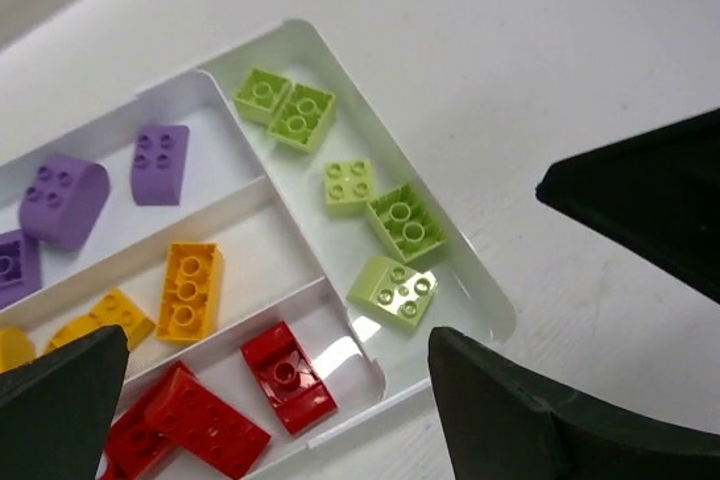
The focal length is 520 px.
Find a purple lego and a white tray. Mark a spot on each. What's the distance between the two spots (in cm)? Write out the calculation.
Purple lego: at (67, 194), depth ≈ 33.3 cm
White tray: at (252, 198), depth ≈ 34.1 cm
Gap in the image plane ≈ 11.9 cm
Depth gap = 34.1 - 33.3 = 0.8 cm
Straight-line distance = √(gap in the image plane² + depth gap²) = √(11.9² + 0.8²) = 11.9 cm
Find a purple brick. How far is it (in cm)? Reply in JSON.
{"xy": [8, 255], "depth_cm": 34.3}
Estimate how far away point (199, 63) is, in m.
0.36
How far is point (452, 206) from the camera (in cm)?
35.0
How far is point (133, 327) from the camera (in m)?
0.32
